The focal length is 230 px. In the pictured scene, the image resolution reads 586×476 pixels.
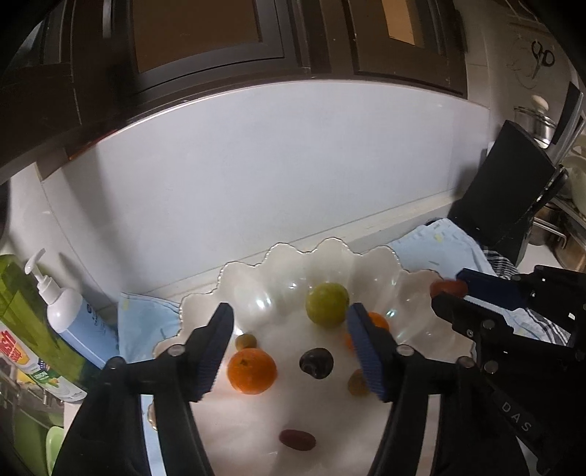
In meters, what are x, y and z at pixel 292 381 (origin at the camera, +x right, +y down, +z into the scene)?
(0.002, 0.131, 0.195)

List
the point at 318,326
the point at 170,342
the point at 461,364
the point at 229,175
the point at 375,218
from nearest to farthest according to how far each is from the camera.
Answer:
the point at 461,364 → the point at 170,342 → the point at 229,175 → the point at 318,326 → the point at 375,218

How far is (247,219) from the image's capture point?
24.7 centimetres

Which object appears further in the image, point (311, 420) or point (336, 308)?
point (336, 308)

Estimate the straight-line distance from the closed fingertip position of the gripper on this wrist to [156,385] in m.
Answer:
0.088

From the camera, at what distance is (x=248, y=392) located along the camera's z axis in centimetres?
17.7

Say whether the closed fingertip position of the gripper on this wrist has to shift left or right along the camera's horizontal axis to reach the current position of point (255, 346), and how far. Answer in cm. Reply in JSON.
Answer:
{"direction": "left", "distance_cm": 3.7}

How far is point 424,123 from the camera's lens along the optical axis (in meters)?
0.254

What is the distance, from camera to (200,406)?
0.158m

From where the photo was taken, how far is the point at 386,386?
6.4 cm

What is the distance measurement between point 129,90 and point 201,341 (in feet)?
1.212

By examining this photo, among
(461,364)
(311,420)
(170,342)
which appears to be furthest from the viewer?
(170,342)

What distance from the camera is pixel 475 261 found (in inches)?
10.21

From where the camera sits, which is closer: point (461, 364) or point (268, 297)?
point (461, 364)

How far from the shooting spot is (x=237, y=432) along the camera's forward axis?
149 mm

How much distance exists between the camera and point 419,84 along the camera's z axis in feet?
0.911

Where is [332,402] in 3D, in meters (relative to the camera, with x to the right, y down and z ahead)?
(0.040, 0.143, 0.171)

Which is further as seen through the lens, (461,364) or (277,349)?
(277,349)

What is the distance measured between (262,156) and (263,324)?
0.182 metres

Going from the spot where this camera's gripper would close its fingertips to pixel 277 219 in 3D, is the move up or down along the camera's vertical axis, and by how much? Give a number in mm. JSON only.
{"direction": "up", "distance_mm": 69}

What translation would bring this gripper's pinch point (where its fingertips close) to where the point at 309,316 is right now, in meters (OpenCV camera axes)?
(0.020, 0.037, 0.099)

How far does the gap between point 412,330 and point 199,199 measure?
0.840 ft

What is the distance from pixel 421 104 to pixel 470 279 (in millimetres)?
266

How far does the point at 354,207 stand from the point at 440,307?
20.3cm

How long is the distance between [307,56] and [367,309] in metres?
0.377

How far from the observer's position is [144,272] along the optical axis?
0.229 metres

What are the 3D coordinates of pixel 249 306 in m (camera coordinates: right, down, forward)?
(-0.046, 0.066, 0.249)
